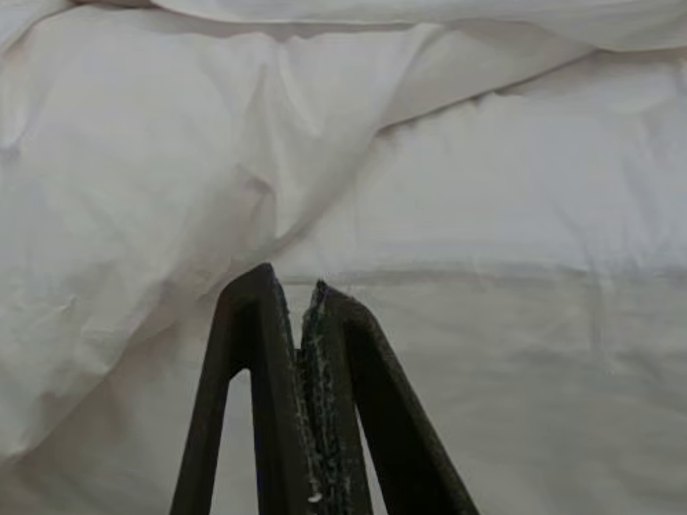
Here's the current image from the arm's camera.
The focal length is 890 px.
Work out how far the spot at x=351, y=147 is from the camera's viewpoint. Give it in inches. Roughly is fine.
Approximately 19 inches
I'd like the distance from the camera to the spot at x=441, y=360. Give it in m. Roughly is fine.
Approximately 0.49 metres
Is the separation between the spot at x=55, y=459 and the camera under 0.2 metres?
No
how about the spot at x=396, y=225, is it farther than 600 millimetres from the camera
No
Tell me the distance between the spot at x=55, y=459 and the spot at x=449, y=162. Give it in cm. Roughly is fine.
Approximately 28 centimetres
